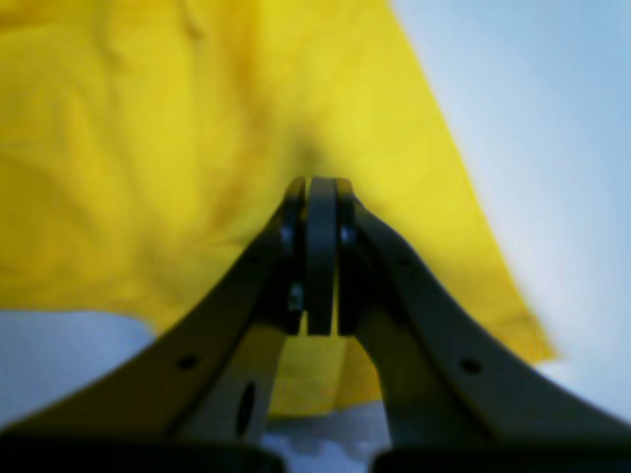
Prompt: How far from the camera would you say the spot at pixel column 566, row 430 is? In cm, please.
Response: 4.5 cm

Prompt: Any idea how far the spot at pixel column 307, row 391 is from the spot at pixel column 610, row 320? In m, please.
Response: 0.148 m

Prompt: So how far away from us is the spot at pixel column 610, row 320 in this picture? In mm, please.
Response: 156 mm

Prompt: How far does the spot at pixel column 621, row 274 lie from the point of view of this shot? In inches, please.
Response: 6.1 in

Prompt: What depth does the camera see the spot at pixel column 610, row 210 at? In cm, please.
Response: 15.6 cm

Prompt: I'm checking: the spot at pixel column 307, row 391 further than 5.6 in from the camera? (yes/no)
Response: yes

